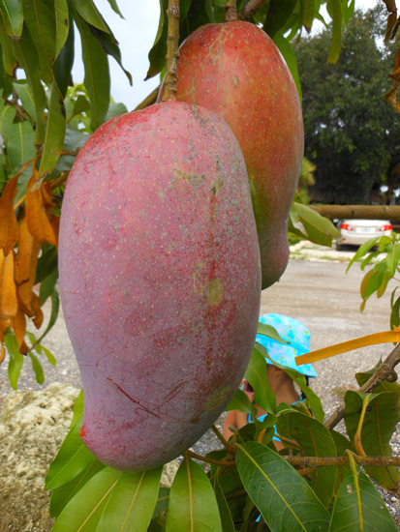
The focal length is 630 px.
please estimate depth for the blue patterned hat located at (285, 349)
a: 11 ft b: 19 ft c: 6 ft
c
